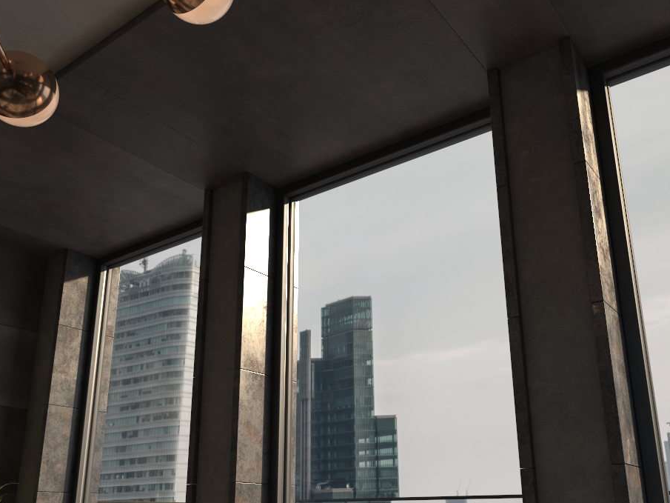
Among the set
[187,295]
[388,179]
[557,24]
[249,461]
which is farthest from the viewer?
[187,295]

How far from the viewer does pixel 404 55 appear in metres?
3.04

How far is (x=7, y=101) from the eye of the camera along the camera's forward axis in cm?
171

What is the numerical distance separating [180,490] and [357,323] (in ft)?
5.22

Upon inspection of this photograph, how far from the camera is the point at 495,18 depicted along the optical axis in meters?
2.84

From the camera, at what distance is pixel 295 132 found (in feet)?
11.8

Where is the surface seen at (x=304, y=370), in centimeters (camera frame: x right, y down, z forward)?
(-17, 66, 362)

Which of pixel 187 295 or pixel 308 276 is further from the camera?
pixel 187 295

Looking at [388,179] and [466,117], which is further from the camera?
[388,179]

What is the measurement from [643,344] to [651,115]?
101 cm

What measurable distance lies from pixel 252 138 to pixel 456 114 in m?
1.09

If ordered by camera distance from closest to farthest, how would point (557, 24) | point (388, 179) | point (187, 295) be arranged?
point (557, 24)
point (388, 179)
point (187, 295)

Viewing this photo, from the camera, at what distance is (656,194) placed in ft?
9.09

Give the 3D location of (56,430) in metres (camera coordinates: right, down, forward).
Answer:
(-1.99, 1.27, 4.57)

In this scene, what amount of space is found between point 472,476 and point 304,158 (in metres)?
2.00

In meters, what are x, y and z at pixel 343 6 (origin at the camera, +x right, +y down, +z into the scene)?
(0.03, -0.99, 2.77)

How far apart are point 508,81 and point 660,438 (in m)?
1.68

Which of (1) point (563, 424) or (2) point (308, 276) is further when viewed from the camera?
(2) point (308, 276)

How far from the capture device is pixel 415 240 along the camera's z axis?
11.3 ft

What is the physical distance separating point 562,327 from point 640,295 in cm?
40

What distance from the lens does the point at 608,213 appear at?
2827mm

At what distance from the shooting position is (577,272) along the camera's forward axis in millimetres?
2585

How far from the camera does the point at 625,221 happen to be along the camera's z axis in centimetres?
281
